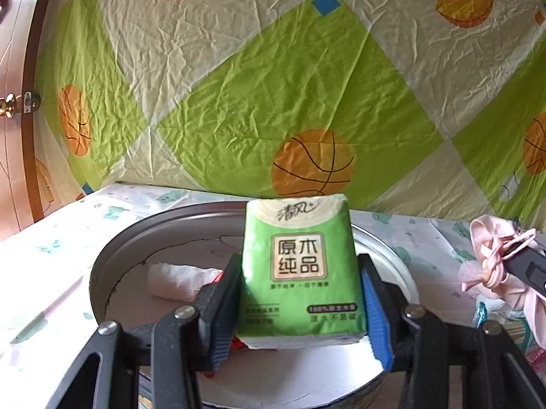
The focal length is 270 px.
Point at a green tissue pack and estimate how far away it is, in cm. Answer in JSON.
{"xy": [301, 291], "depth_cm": 9.7}
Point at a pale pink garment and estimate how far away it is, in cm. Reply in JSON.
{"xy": [495, 237], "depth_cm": 12.8}
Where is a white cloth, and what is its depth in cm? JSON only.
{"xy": [169, 281], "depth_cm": 21.2}
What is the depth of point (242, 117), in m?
0.447
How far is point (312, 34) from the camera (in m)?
0.396
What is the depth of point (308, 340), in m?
0.093
